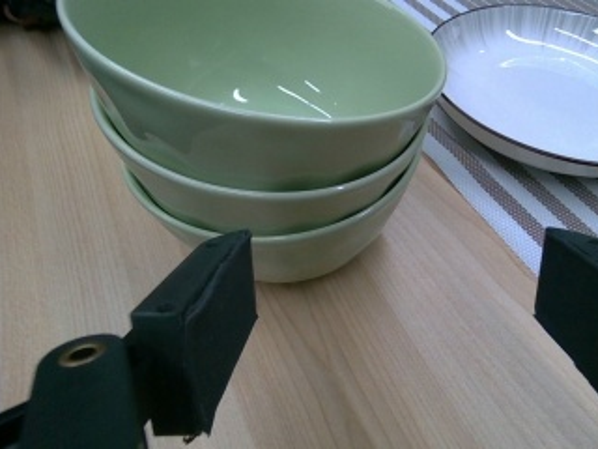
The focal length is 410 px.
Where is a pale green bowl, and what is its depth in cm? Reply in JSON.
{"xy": [270, 94], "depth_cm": 20.9}
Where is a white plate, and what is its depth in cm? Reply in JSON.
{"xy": [572, 94], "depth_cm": 29.6}
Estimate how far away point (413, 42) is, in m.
0.165
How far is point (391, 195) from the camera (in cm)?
16.0
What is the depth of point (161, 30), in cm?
17.0
